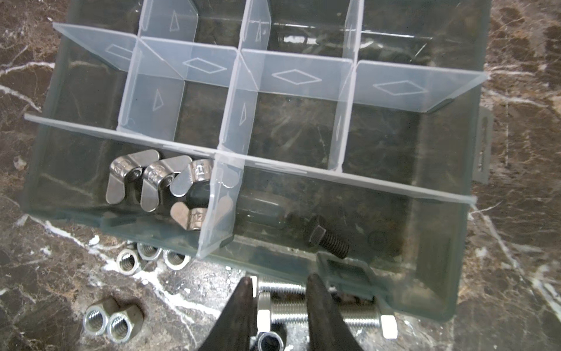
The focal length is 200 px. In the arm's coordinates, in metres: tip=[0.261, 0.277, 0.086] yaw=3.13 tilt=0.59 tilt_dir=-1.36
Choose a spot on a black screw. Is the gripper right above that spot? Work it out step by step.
Black screw: pixel (318, 235)
Spot straight below the gripper: (291, 247)
Offset right in the image ≈ 0.021 m
Offset up in the image ≈ 0.013 m
Image right, in the arm's axes = (cos(yaw), sin(yaw)) = (cos(3.13), sin(3.13)) = (-1.000, 0.012)
Image up, in the arm's axes = (-sin(yaw), cos(yaw)) = (-0.012, -1.000)
Move = offset right × image right + offset up × image up = 0.021 × (-1.000, 0.012) + 0.013 × (-0.012, -1.000) = (-0.021, -0.013) m
Target = tip + move = (0.261, 0.277) + (-0.021, -0.013) = (0.240, 0.264) m
Distance to move = √((-0.021)² + (-0.013)²) = 0.025 m
Lined up (within 0.02 m)? 0.025 ≥ 0.02, so no
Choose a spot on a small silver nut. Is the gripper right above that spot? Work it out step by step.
Small silver nut: pixel (127, 319)
Spot straight below the gripper: (291, 247)
Offset right in the image ≈ -0.139 m
Offset up in the image ≈ -0.057 m
Image right, in the arm's axes = (cos(yaw), sin(yaw)) = (cos(3.13), sin(3.13)) = (-1.000, 0.012)
Image up, in the arm's axes = (-sin(yaw), cos(yaw)) = (-0.012, -1.000)
Move = offset right × image right + offset up × image up = -0.139 × (-1.000, 0.012) + (-0.057) × (-0.012, -1.000) = (0.140, 0.055) m
Target = tip + move = (0.261, 0.277) + (0.140, 0.055) = (0.401, 0.332) m
Distance to move = √(0.140² + 0.055²) = 0.150 m
Lined up (within 0.02 m)? 0.150 ≥ 0.02, so no
